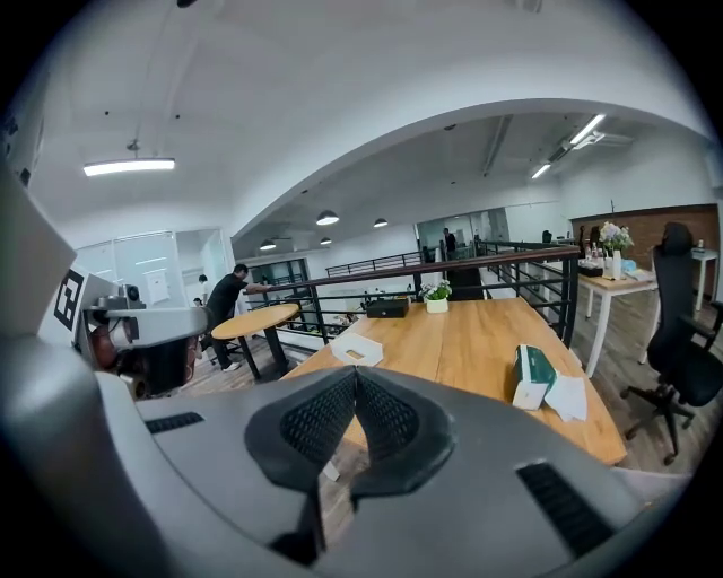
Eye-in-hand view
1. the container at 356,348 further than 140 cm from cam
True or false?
false
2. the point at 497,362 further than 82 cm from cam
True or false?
false
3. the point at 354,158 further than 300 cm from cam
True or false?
false
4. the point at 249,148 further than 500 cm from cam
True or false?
false
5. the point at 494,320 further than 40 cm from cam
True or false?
true
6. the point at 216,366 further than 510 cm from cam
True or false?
false
